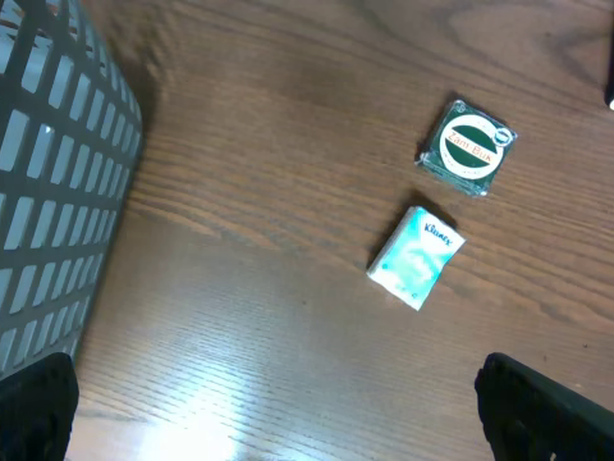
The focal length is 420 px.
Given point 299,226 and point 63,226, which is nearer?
point 63,226

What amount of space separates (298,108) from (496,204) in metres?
0.20

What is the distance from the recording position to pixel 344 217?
1.266 ft

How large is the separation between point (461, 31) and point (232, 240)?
29.0cm

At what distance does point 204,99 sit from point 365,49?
0.519 feet

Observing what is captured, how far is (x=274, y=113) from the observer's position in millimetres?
386

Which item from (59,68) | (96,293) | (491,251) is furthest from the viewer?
(491,251)

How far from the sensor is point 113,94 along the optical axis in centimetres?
26.9

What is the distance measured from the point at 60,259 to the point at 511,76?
0.41m

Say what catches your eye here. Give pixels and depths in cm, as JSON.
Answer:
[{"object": "basket", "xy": [1, 192], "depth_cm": 17.4}]

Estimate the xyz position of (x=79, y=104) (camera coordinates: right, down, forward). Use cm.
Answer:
(-12.9, -7.2, 22.5)

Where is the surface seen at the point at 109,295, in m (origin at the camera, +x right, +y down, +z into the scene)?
(-0.183, 0.060, 0.369)

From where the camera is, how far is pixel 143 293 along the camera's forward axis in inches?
14.61

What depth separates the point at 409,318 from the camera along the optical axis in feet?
1.27

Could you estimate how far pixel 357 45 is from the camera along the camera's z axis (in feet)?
1.29

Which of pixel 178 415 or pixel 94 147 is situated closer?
pixel 94 147

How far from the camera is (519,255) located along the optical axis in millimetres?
394

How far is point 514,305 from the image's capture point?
1.287 feet
